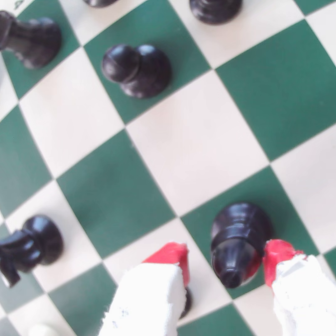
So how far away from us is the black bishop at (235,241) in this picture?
Its depth is about 9.9 centimetres.

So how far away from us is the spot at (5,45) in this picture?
Its depth is about 11.4 centimetres.

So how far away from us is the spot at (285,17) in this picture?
Its depth is about 11.7 centimetres.

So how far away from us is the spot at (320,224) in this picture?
Its depth is about 12.1 centimetres.

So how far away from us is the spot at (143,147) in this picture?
Its depth is about 13.4 centimetres.

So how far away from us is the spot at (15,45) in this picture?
Its depth is about 11.9 centimetres.

